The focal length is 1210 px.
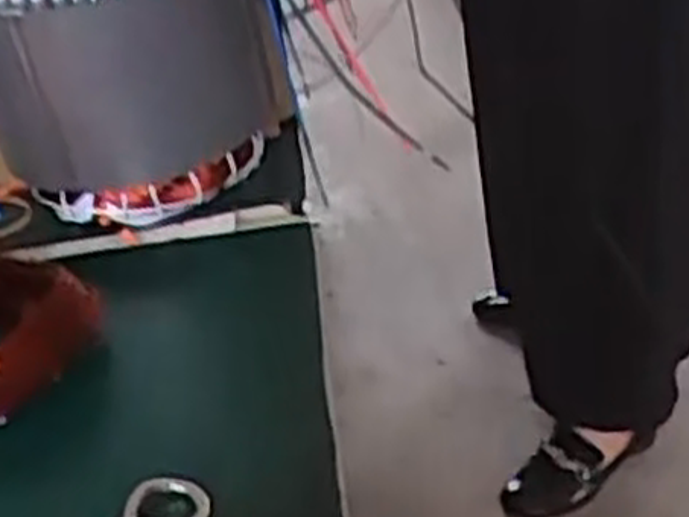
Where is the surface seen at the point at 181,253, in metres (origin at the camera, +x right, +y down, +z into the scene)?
(-0.085, -0.002, 0.632)

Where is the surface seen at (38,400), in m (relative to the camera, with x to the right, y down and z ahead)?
(-0.143, 0.067, 0.562)

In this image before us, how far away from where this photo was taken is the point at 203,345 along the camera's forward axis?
2.026 ft

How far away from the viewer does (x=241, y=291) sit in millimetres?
633

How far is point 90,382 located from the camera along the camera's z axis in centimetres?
58.0

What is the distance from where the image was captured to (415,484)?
1554 mm

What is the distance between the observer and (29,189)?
2.173 feet

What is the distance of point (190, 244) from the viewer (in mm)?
635

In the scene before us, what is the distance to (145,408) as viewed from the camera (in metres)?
0.592

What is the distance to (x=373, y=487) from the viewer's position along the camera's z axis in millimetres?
1541

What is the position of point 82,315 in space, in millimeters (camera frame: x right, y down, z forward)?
(-125, 28, 577)

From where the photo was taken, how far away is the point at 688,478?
1.409 metres

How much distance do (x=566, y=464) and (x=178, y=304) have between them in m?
0.888
